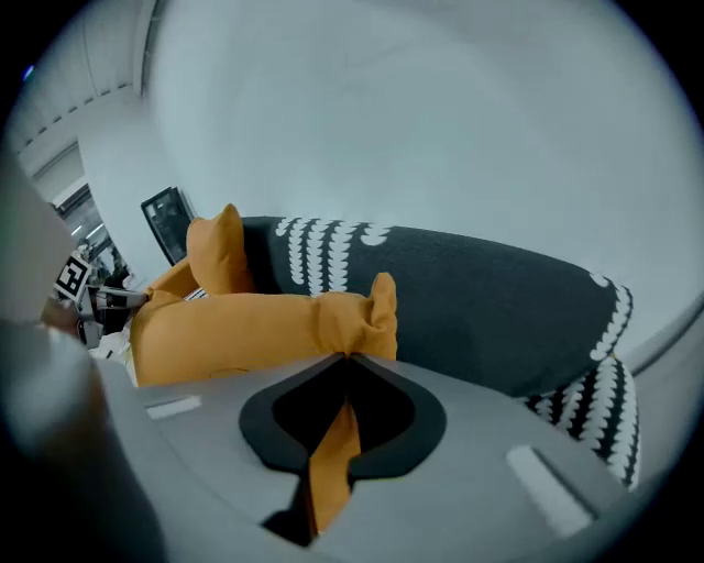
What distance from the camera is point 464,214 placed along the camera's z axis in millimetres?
202

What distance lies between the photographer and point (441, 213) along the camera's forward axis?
0.725ft

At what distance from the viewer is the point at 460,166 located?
169 mm

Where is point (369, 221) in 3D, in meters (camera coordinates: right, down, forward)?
(0.037, -0.113, 0.297)

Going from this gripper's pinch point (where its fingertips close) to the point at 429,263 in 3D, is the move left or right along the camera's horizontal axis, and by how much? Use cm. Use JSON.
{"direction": "right", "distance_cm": 12.4}

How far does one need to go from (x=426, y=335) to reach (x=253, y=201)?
60.6 cm

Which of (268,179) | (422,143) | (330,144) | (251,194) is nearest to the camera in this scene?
(422,143)

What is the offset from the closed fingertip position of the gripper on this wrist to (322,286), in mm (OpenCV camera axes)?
(-50, -43, 248)

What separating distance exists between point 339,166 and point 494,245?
0.923 feet

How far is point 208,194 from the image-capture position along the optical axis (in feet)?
2.227

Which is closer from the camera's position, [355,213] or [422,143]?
[422,143]

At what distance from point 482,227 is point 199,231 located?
27.23 inches

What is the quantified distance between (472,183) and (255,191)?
545 mm

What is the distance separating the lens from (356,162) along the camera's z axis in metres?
0.243

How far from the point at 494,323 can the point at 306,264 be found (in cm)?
36.4

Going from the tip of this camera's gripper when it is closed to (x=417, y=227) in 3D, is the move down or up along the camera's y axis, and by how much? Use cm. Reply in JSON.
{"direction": "up", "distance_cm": 14.3}

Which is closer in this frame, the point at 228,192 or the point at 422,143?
the point at 422,143

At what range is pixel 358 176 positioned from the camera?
259 mm

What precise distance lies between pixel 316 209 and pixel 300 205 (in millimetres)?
50

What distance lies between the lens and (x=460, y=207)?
20.1 centimetres

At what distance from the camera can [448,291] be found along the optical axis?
21.8 cm

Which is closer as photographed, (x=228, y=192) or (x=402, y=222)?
(x=402, y=222)

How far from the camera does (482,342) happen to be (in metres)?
0.203

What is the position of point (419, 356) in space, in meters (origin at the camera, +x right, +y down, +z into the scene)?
(0.130, 0.138, 0.278)

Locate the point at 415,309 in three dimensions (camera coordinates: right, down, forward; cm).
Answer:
(10.5, 4.4, 25.1)

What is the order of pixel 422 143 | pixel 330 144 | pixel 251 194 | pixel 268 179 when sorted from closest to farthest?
1. pixel 422 143
2. pixel 330 144
3. pixel 268 179
4. pixel 251 194

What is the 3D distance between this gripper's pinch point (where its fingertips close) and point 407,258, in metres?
0.188
